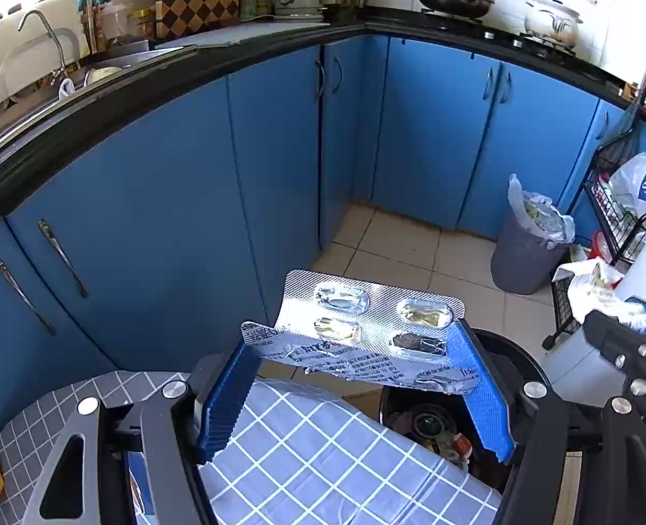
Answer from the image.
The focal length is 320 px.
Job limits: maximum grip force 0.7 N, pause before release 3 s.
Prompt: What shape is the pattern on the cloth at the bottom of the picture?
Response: A grid of squares

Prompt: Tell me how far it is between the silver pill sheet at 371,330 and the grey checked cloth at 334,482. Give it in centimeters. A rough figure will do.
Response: 15 cm

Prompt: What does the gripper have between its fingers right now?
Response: It is holding a silver blister pack of pills.

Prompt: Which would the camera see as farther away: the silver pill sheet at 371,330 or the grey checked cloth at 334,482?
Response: the grey checked cloth

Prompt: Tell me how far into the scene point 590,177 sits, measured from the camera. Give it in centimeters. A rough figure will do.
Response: 79 cm

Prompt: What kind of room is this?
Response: A kitchen

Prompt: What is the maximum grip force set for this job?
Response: 0.7 N

